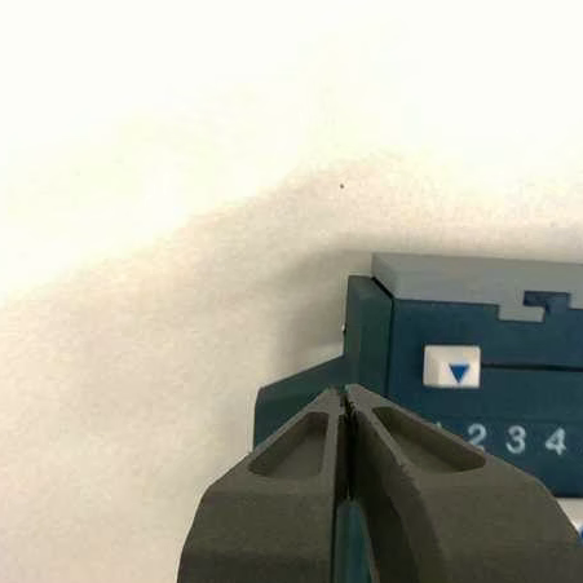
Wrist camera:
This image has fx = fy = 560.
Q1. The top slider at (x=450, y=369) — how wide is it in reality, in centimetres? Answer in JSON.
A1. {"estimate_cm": 2.0}

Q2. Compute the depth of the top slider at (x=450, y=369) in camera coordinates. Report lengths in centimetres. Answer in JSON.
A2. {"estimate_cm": 19.7}

